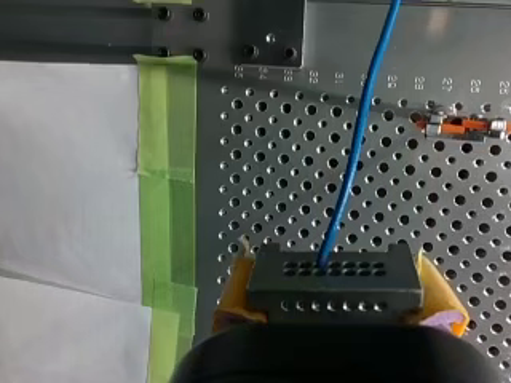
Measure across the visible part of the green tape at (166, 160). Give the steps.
Physical span ≈ 4.9 cm
Edge pixels: (141, 219), (196, 218)
Span in pixels = √((196 - 141)² + (219 - 218)²) = 55 px
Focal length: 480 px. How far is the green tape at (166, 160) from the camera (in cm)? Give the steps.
Depth = focal length · physical span / span in pixels = 480 · 4.9 / 55 = 42.8 cm
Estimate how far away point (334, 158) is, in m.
0.378
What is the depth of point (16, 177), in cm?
43.2
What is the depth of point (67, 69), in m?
0.402
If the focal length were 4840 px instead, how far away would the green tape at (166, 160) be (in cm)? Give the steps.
Depth = focal length · physical span / span in pixels = 4840 · 4.9 / 55 = 431.2 cm
